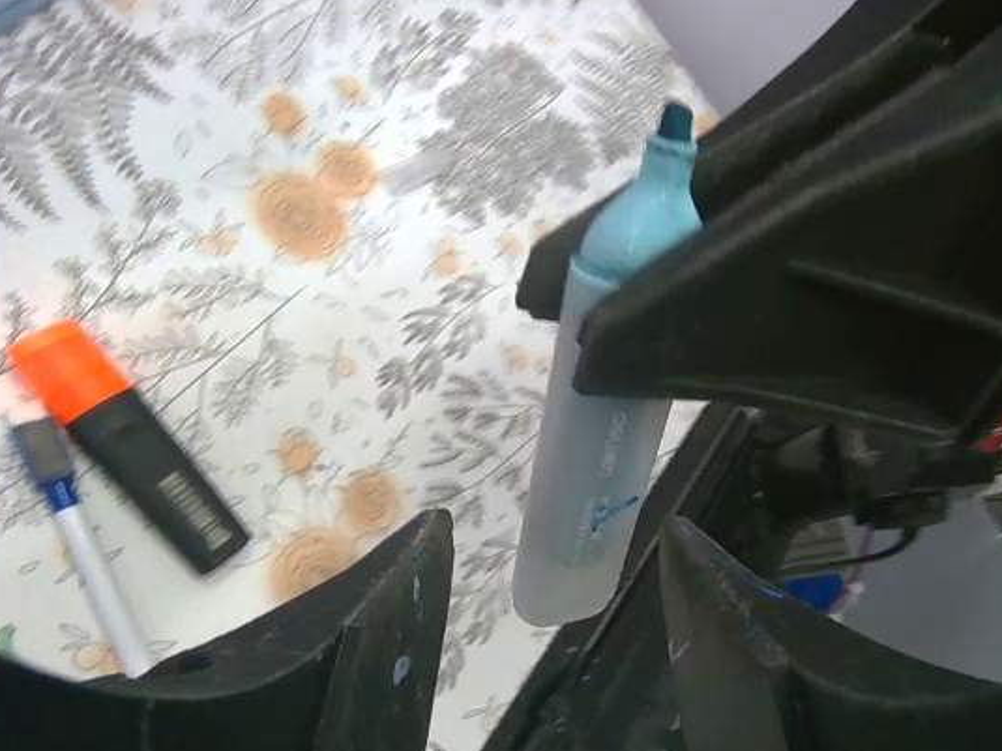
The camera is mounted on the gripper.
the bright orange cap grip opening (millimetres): 27
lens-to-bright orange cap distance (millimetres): 261
